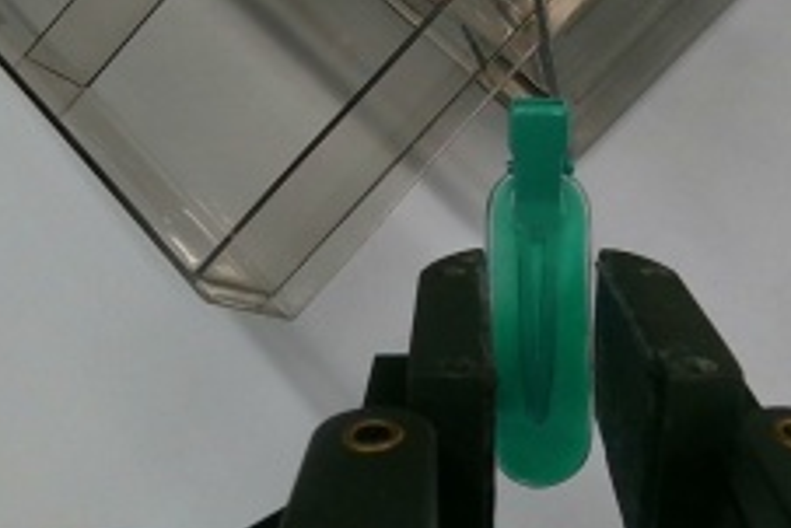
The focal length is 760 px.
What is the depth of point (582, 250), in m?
0.096
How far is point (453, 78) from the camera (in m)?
0.144
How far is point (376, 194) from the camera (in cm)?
15.1
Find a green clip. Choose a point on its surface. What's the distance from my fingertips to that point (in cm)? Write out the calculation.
Where the fingertips would meet: at (541, 320), depth ≈ 11.2 cm
Green clip: at (540, 330), depth ≈ 9.4 cm
Forward = object depth − fingertip depth = 9.4 − 11.2 = -1.8 cm
Right of the fingertips ≈ -0.2 cm
Down from the fingertips ≈ 0.0 cm
Straight-line distance = √(forward² + right² + down²) = √((-1.8)² + (-0.2)² + 0.0²) = 1.8 cm
